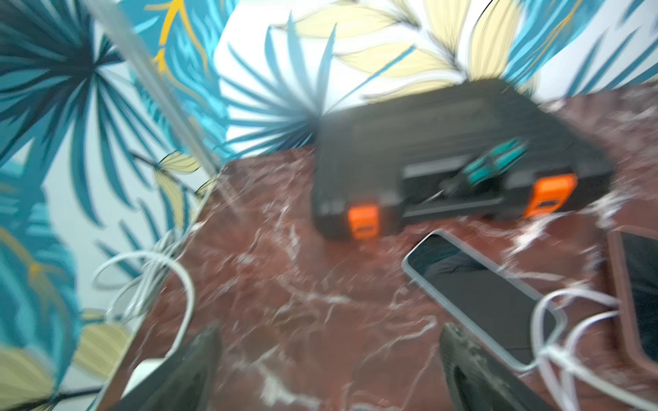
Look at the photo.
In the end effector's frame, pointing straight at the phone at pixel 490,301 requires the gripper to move down.
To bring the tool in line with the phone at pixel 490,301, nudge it right.
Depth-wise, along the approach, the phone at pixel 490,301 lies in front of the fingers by 119mm.
